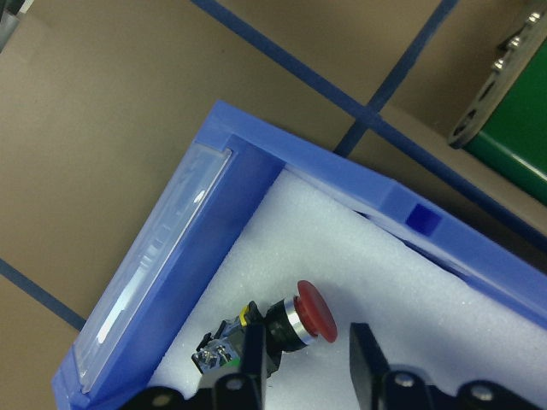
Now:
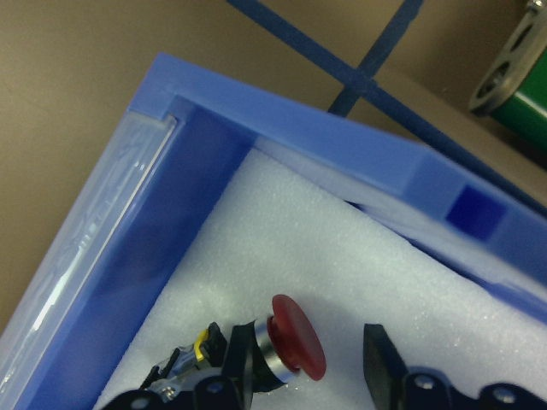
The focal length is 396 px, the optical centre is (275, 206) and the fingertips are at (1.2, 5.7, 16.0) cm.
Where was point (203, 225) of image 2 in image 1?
[245, 227]
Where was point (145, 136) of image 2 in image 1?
[208, 162]
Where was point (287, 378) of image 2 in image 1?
[308, 341]
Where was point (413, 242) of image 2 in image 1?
[407, 243]
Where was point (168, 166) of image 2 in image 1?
[224, 186]
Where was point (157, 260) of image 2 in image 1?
[210, 256]
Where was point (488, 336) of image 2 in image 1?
[466, 317]
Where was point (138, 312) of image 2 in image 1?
[194, 293]
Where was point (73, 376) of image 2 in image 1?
[145, 344]
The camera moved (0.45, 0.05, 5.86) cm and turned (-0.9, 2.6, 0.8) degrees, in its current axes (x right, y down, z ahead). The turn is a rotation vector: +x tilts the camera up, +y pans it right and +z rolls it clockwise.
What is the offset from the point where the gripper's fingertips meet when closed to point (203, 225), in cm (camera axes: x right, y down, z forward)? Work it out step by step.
Same point in image 1: (245, 227)
Lens distortion: small
Corrected for the turn = (245, 227) rotated by (0.9, -2.6, -0.8) degrees = (227, 221)
Parallax in x = 227 − 203 = 24 px
Pixels from centre = 227 − 275 = -48 px
Depth = (focal length × move right − pixels from centre × move ahead) / parallax = (396 × 0.45 − (-48) × 5.86) / 24 = (178.2 − (-281.28)) / 24 = 459.48 / 24 = 19.1 cm
Right of the camera = (x − centre x) × depth / focal length = (203 − 275) × 19.1 / 396 = -3.5 cm
Down from the camera = (y − centre y) × depth / focal length = (225 − 206) × 19.1 / 396 = 0.9 cm
From the fingertips = (right, down, depth) − fingertips = (-3.5, 0.9, 19.1) − (1.2, 5.7, 16.0) = (-4.7, -4.8, 3.1) cm
If I closed now, would that point be between the fingertips? no
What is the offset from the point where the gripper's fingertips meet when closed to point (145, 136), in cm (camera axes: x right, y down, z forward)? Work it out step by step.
Same point in image 1: (208, 162)
Lens distortion: small
Corrected for the turn = (208, 162) rotated by (0.9, -2.6, -0.8) degrees = (189, 156)
Parallax in x = 189 − 145 = 44 px
Pixels from centre = 189 − 275 = -86 px
Depth = (focal length × move right − pixels from centre × move ahead) / parallax = (396 × 0.45 − (-86) × 5.86) / 44 = (178.2 − (-503.96)) / 44 = 682.16 / 44 = 15.5 cm
Right of the camera = (x − centre x) × depth / focal length = (145 − 275) × 15.5 / 396 = -5.1 cm
Down from the camera = (y − centre y) × depth / focal length = (136 − 206) × 15.5 / 396 = -2.7 cm
From the fingertips = (right, down, depth) − fingertips = (-5.1, -2.7, 15.5) − (1.2, 5.7, 16.0) = (-6.3, -8.4, -0.5) cm
If I closed now, would that point be between the fingertips? no
